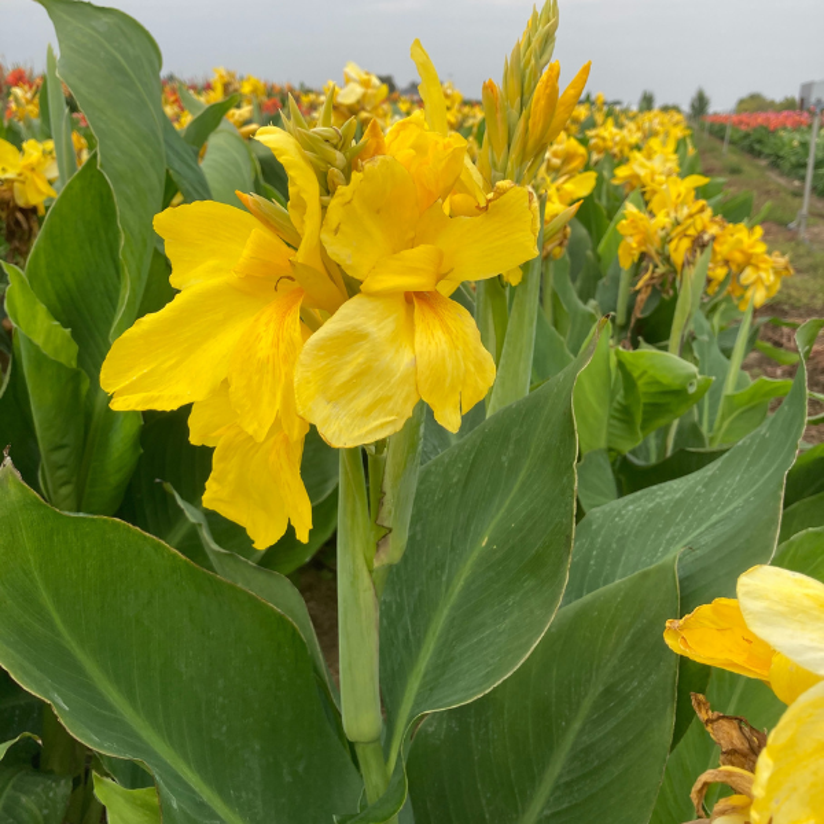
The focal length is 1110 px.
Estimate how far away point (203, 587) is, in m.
0.502
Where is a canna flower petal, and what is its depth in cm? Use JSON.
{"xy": [183, 345], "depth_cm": 39.5}
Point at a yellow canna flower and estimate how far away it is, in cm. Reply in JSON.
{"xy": [236, 344], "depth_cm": 39.0}
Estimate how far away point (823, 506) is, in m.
0.655
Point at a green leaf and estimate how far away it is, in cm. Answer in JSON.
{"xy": [479, 558], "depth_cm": 52.5}
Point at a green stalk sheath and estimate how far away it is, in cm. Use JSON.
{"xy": [357, 607], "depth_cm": 44.8}
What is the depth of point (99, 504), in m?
0.709
